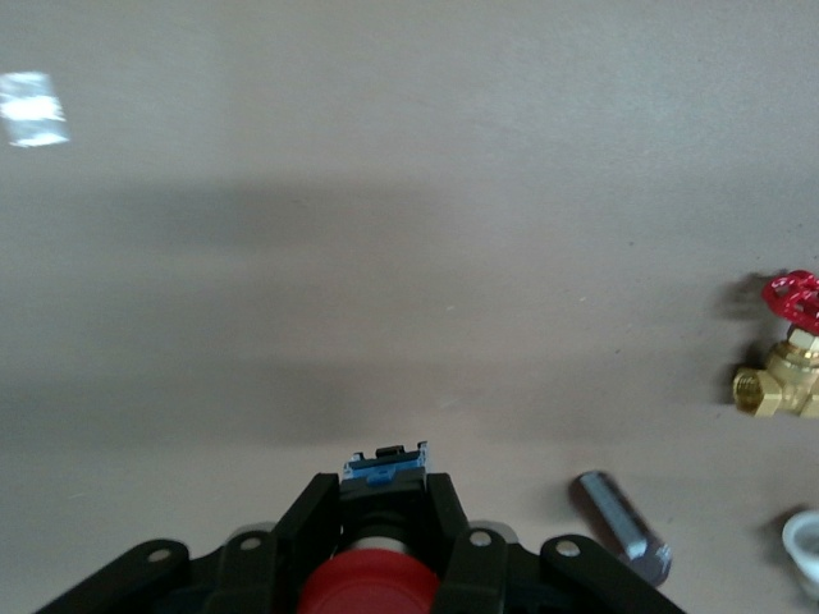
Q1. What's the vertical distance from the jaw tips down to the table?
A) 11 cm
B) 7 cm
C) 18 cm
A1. A

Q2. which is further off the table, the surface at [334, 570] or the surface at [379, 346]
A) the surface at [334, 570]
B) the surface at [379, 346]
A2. A

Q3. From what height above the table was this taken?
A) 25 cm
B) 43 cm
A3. A

